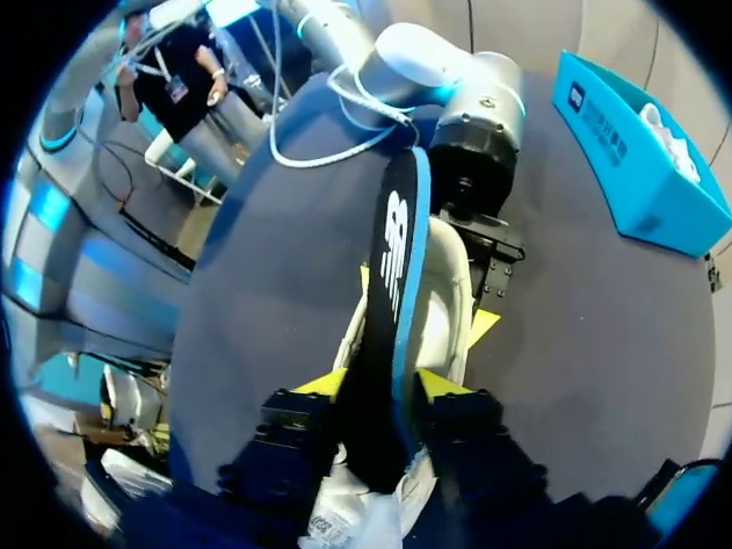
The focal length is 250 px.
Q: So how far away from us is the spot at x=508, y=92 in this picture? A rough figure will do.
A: approx. 18 centimetres
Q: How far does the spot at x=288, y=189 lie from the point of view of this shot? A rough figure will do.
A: approx. 35 centimetres
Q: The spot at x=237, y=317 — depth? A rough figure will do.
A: approx. 28 centimetres
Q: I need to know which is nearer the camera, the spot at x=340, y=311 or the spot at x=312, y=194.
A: the spot at x=340, y=311
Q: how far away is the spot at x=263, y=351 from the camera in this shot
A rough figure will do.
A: approx. 25 centimetres
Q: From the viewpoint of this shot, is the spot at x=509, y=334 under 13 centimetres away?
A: no
